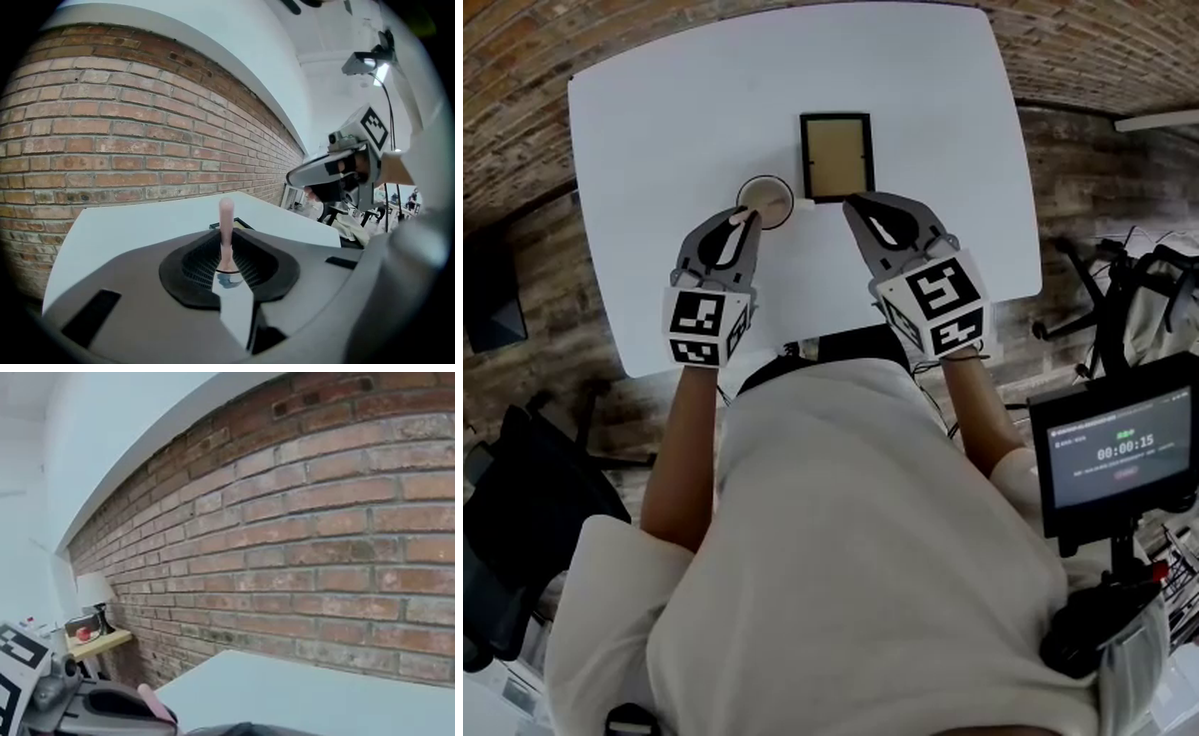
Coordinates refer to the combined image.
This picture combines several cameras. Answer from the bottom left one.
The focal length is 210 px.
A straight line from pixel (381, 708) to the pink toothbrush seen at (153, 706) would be 14.5 in long.
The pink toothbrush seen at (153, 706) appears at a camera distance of 6.8 in.
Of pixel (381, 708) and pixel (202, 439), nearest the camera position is pixel (381, 708).
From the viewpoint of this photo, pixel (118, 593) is 46.3 in away.
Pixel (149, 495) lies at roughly 33.3 in from the camera.
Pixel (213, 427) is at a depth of 24.1 in.
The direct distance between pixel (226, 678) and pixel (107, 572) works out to 43.2 in.
